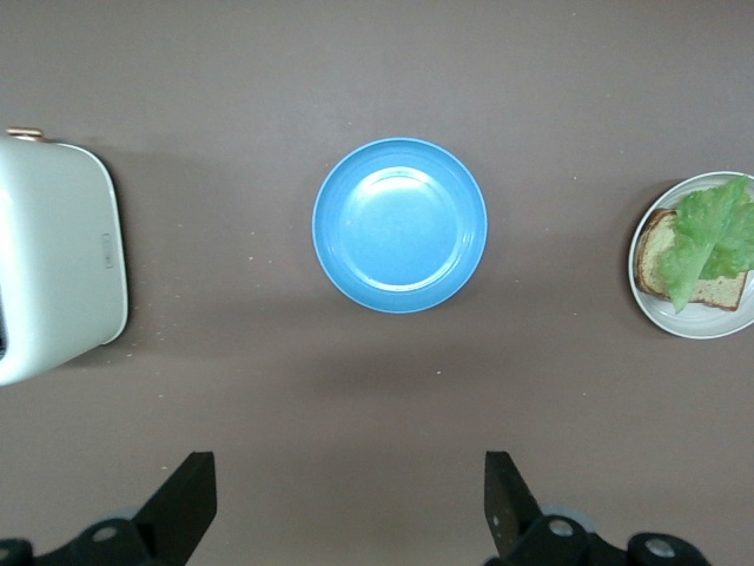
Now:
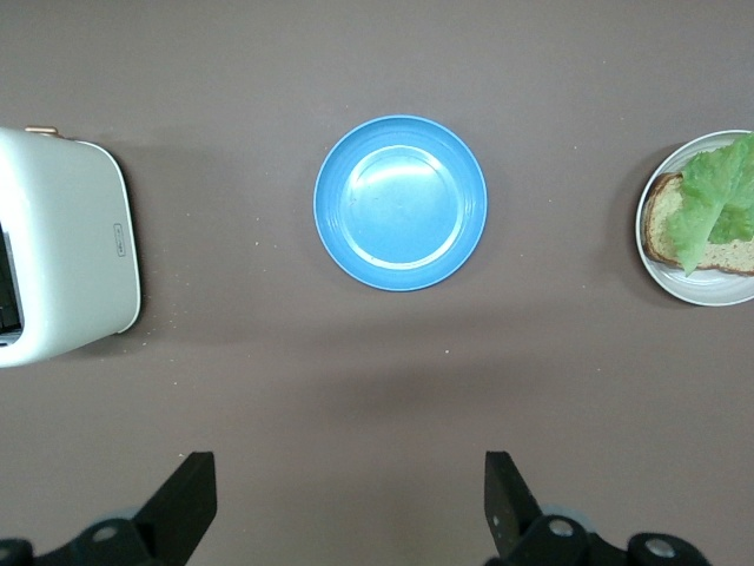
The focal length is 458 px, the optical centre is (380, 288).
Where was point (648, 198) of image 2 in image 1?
[642, 233]
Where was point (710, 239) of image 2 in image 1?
[700, 278]
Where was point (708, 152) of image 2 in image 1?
[701, 191]
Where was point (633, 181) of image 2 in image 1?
[629, 213]
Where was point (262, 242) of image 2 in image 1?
[256, 257]
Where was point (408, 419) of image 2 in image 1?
[396, 437]
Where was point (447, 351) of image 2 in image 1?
[438, 373]
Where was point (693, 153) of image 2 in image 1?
[687, 191]
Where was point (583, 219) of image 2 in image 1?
[579, 249]
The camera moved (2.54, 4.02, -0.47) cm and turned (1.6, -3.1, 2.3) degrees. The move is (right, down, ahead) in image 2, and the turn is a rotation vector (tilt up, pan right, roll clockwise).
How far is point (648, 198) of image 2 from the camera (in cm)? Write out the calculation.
Match in image 1: (642, 233)
Lens distortion: small
Corrected for the turn = (642, 233) rotated by (-1.6, 3.1, -2.3) degrees = (673, 233)
Parallax in y = 233 - 198 = 35 px
Pixels from centre = 233 - 288 = -55 px
Depth = (focal length * move down - pixels from centre * move ahead) / parallax = (458 * 4.02 - (-55) * (-0.47)) / 35 = (1841.16 - 25.85) / 35 = 1815.31 / 35 = 51.9 cm
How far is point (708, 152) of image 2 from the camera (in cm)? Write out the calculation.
Match in image 1: (701, 191)
Lens distortion: small
Corrected for the turn = (701, 191) rotated by (-1.6, 3.1, -2.3) degrees = (733, 187)
Parallax in y = 187 - 152 = 35 px
Pixels from centre = 187 - 288 = -101 px
Depth = (focal length * move down - pixels from centre * move ahead) / parallax = (458 * 4.02 - (-101) * (-0.47)) / 35 = (1841.16 - 47.47) / 35 = 1793.69 / 35 = 51.2 cm
